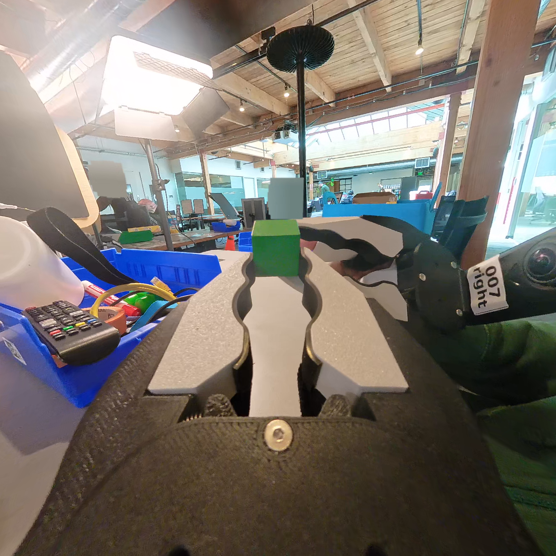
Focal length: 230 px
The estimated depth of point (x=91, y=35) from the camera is 87.0 inches.
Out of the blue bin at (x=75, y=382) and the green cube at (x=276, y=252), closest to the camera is the green cube.
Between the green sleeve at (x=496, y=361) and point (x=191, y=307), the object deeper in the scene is the green sleeve at (x=496, y=361).
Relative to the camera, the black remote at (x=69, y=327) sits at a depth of 8.5 inches.
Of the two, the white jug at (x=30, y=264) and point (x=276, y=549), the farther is the white jug at (x=30, y=264).
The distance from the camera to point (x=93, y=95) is 136.7 inches.
